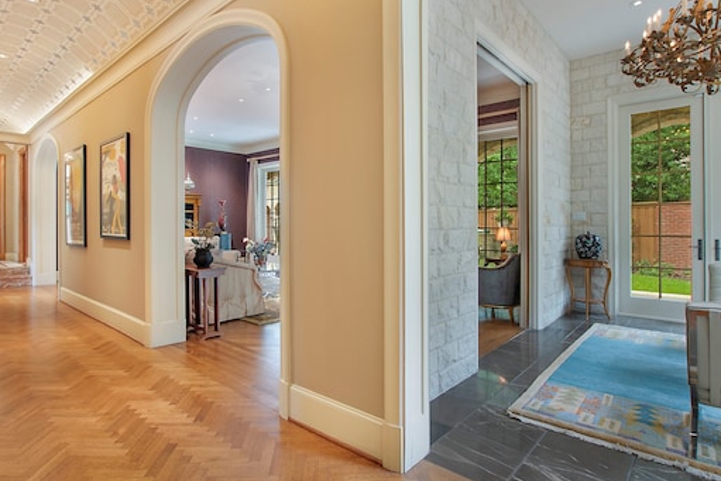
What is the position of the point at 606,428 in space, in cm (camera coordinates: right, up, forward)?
(145, -111, 257)

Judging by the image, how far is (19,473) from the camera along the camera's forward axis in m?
1.99

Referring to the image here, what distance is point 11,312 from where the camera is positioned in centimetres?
551

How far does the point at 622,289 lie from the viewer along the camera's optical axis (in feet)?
18.7

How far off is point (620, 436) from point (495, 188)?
210 inches

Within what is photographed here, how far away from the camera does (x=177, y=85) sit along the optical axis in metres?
3.87

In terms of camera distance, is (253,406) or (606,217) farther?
(606,217)

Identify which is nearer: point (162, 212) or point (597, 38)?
point (162, 212)

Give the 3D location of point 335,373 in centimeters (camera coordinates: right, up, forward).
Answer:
(-15, -76, 237)

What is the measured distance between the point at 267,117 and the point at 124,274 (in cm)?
486

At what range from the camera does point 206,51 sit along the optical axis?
352cm

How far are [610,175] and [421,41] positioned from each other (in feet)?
15.2

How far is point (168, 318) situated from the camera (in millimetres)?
4139

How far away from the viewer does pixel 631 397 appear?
3.02 m

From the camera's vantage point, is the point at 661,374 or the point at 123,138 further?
the point at 123,138

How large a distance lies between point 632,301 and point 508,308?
1.85 metres

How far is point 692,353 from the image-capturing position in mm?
2458

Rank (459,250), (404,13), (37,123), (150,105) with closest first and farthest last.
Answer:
(404,13) → (459,250) → (150,105) → (37,123)

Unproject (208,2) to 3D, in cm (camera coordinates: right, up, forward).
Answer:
(-123, 192, 316)

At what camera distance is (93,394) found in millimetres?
2922

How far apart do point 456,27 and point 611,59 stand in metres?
3.58

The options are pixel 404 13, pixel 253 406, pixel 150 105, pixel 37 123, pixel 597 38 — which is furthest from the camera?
pixel 37 123

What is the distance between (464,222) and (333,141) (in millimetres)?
1508
